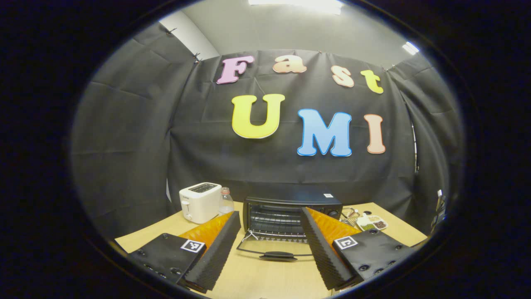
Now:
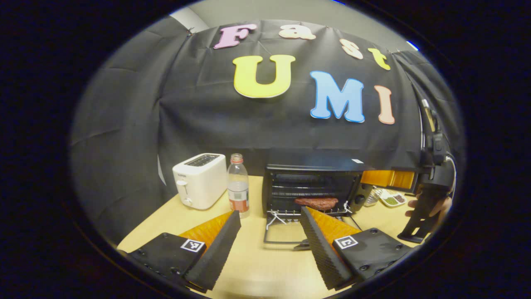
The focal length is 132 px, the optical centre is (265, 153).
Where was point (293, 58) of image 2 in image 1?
[283, 97]
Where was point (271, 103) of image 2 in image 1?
[263, 142]
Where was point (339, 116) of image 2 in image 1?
[325, 153]
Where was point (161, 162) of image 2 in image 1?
[170, 185]
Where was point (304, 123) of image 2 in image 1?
[292, 160]
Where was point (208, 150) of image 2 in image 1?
[209, 180]
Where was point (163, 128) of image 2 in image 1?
[172, 155]
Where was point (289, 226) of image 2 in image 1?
[263, 242]
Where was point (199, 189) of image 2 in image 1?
[198, 209]
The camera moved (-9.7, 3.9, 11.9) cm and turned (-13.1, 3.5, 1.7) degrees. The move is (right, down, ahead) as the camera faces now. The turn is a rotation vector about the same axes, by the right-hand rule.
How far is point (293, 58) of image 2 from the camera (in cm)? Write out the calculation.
In image 1: (283, 97)
Lens distortion: too large to triangulate
Depth by eye ≈ 55.5 cm
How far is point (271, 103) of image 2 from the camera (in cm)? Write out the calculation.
In image 1: (263, 142)
Lens distortion: too large to triangulate
Depth by eye ≈ 62.8 cm
